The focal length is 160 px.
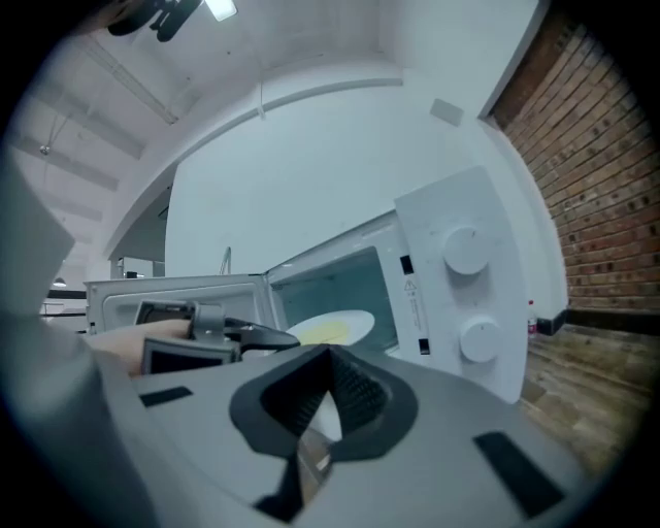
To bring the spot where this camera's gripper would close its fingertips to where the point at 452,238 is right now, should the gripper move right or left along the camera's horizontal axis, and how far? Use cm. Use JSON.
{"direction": "right", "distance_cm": 10.4}

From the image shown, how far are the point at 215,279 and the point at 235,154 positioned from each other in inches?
46.49

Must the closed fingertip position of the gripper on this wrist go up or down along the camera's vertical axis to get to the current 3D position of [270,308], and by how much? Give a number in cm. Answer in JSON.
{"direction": "down", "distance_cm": 4.3}

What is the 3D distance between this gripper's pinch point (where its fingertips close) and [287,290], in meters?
0.313

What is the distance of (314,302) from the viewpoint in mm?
486

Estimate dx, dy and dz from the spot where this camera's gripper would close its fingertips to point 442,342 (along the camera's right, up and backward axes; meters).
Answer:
(0.116, -0.019, -0.017)

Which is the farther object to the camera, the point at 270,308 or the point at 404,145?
the point at 404,145

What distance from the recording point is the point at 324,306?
0.510 meters

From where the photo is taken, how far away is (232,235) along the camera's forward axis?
80.5cm

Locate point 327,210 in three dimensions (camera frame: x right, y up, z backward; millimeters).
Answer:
(-17, 286, -744)

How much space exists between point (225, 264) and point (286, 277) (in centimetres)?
65.9

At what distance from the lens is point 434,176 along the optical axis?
2.258ft

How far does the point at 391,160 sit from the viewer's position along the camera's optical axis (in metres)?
0.733

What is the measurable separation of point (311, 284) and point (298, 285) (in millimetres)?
61

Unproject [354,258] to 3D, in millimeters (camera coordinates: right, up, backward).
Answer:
(35, 15, -235)

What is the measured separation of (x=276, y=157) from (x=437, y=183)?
41.23 inches

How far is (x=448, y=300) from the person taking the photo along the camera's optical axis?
121mm

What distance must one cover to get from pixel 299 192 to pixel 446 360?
2.867ft

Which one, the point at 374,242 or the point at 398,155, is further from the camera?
the point at 398,155

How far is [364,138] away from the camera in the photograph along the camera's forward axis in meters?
0.773

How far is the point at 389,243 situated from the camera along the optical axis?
184 millimetres

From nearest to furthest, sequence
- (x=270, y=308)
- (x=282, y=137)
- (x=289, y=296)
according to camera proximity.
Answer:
(x=270, y=308), (x=289, y=296), (x=282, y=137)

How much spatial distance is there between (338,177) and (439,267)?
2.622 ft

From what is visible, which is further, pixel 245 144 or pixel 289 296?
pixel 245 144

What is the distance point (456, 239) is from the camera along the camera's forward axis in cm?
10.4

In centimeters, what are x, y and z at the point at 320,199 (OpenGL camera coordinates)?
(-5.5, 35.3, -75.7)

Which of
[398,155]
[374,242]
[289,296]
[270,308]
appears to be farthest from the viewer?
[398,155]
